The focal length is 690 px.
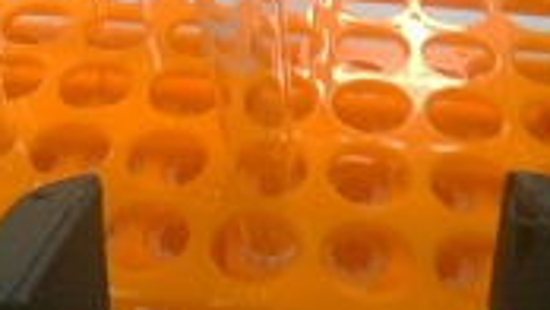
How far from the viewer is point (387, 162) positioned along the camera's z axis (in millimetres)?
155

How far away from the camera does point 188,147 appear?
15.8cm

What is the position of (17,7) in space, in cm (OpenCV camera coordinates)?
(-7.1, -4.0, 19.3)

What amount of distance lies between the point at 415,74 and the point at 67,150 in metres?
0.09

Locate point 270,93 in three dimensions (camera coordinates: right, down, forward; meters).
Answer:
(-0.001, -0.013, 0.156)

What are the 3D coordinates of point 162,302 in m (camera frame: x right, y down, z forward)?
(-0.022, 0.028, 0.130)

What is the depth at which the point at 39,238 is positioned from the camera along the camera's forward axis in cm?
8.1

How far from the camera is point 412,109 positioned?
168 millimetres

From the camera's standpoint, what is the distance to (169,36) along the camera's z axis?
18.7cm

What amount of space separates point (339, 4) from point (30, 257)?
5.50 inches

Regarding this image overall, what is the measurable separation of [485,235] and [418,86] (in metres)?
0.05

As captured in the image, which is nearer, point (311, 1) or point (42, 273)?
point (42, 273)

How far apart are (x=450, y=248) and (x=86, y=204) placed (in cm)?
7.8

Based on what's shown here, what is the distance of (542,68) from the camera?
0.19m

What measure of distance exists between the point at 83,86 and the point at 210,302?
0.235ft

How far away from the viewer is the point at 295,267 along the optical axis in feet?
0.44

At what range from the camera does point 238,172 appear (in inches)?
5.98

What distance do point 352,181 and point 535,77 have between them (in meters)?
0.07

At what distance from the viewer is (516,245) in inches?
3.77
